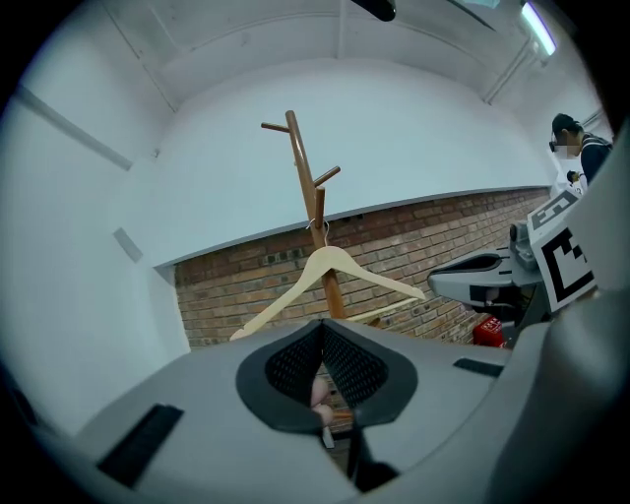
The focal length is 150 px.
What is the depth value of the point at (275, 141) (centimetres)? 70.3
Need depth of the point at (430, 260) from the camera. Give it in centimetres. 70.3
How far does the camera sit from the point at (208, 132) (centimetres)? 73.5
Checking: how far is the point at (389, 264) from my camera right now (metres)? 0.709
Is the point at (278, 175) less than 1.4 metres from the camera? Yes.
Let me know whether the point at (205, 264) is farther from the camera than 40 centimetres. Yes.
